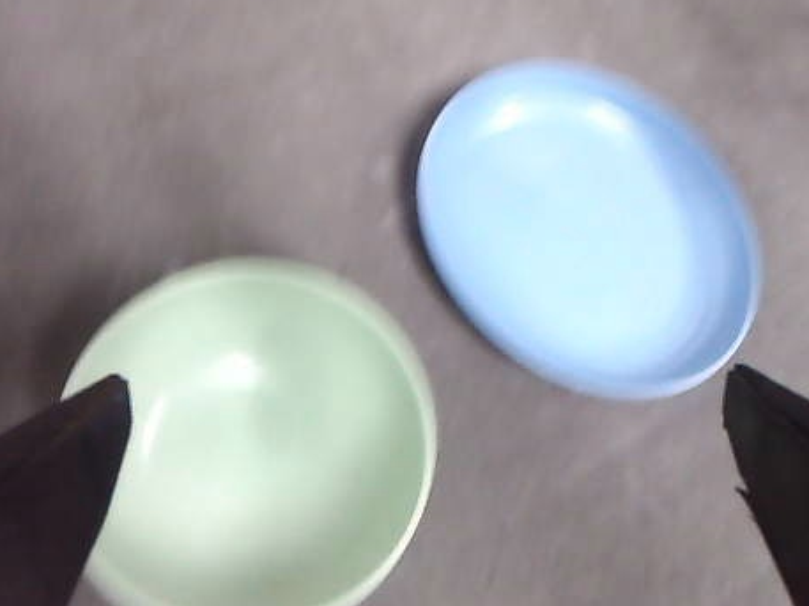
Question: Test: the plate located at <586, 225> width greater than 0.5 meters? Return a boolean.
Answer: False

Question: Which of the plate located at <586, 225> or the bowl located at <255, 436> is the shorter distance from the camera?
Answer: The bowl.

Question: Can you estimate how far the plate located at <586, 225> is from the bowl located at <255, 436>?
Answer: Roughly 213 millimeters.

